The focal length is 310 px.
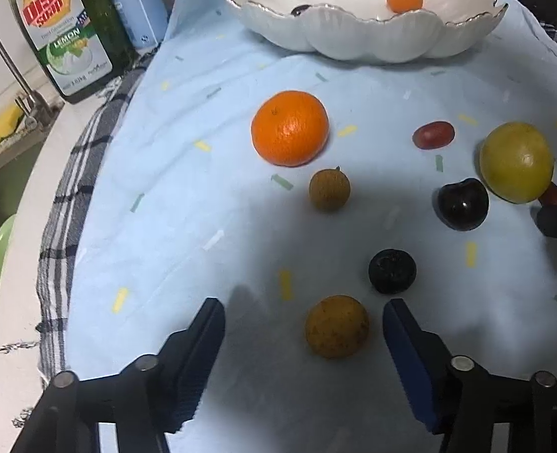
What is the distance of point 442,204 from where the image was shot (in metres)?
0.137

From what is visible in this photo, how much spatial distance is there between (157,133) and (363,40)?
169 mm

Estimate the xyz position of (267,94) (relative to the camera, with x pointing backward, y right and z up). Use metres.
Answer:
(-0.220, -0.009, 0.101)

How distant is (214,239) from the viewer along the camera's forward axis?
0.530 ft

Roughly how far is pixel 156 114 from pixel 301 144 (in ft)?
0.476

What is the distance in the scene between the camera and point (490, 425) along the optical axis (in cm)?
4.5

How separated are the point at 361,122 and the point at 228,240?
0.117m

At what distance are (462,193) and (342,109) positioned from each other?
10.7 cm

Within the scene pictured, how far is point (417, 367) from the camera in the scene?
2.89 inches

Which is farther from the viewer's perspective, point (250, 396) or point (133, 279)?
point (133, 279)

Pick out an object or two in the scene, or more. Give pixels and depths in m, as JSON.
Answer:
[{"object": "blue cloth", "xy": [187, 195], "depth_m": 0.181}, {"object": "round brown fruit", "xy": [335, 333], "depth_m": 0.111}]

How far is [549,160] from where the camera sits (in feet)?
0.379

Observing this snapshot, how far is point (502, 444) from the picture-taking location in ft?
0.263

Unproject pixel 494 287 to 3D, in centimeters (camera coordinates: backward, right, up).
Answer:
(-12.1, 10.5, -3.1)

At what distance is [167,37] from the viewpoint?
0.315m

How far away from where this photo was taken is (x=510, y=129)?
12.5 cm

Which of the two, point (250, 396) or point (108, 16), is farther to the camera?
point (108, 16)

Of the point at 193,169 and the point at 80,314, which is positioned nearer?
the point at 80,314
